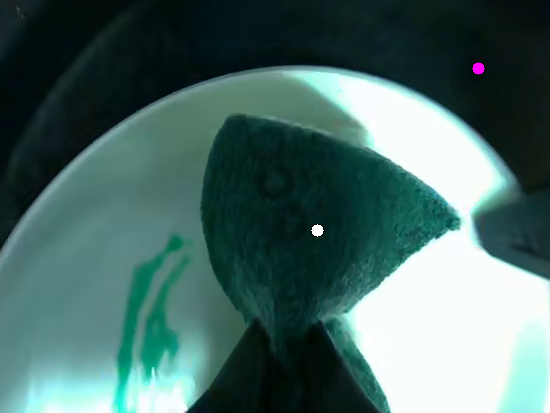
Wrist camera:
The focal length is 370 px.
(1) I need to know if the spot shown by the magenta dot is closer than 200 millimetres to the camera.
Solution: yep
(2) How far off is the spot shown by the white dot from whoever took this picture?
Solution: The depth is 83 millimetres.
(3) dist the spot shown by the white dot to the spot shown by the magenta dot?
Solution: About 123 millimetres apart.
